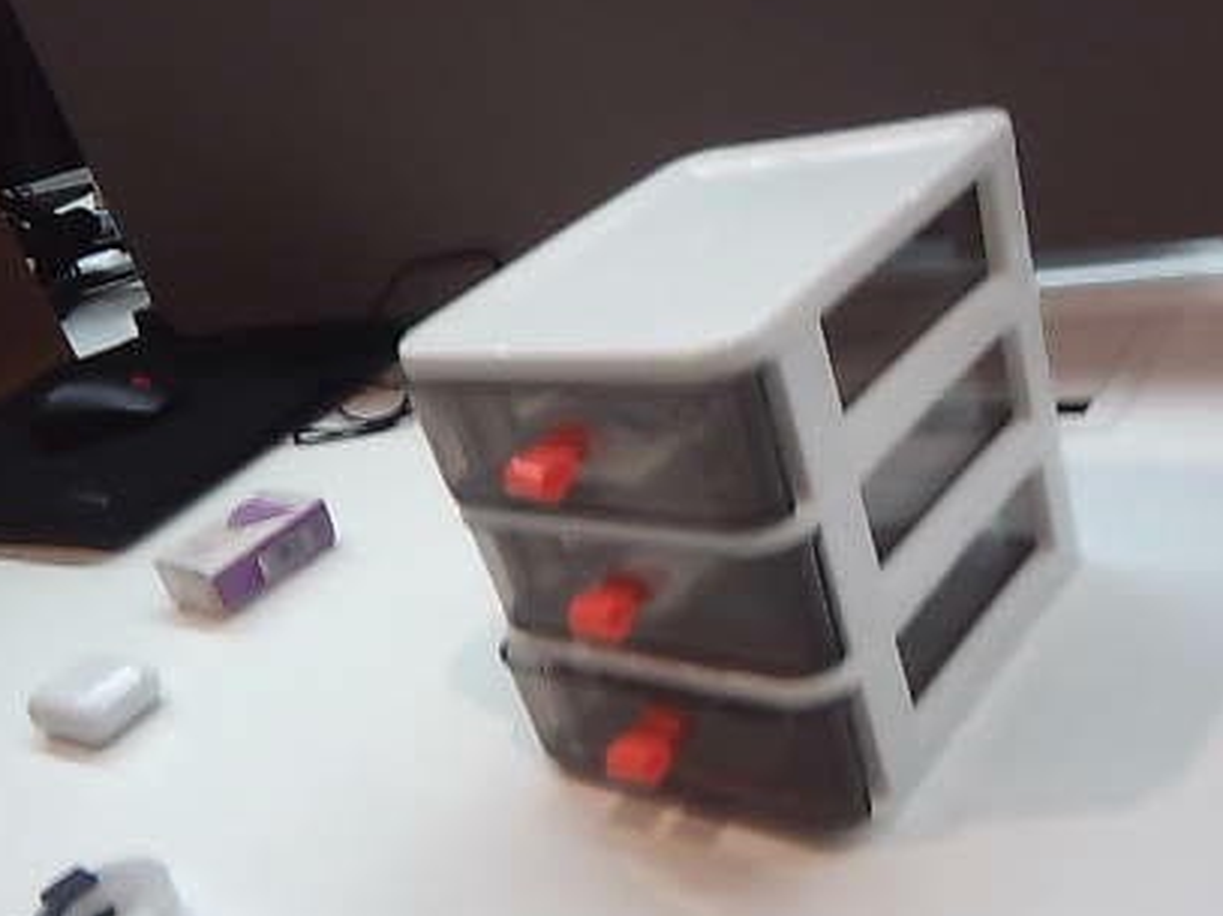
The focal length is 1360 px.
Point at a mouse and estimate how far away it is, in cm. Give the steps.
Location: (82, 409)
Opposite edges: (37, 422), (173, 383)
Apparent span = sqrt((173 - 37)^2 + (422 - 383)^2) = 141 px
Real span: about 9.5 cm
Depth = focal length * real span / apparent span = 1360 * 9.5 / 141 = 91.6 cm
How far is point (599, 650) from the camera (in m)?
0.430
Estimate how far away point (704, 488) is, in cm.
36.4
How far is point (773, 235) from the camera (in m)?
0.405
